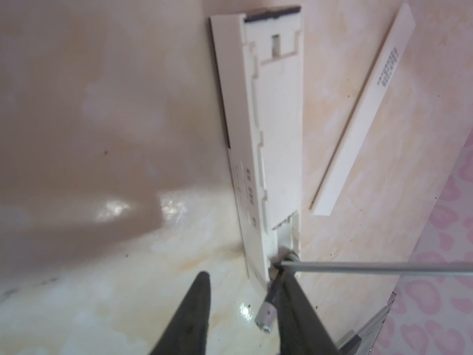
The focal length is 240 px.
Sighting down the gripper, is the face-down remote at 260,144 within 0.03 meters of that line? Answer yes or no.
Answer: No.
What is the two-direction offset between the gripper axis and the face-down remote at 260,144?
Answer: The gripper should go 0.008 meters right and 0.048 meters up.
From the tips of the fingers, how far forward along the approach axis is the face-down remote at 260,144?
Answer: Close to 0.023 meters.
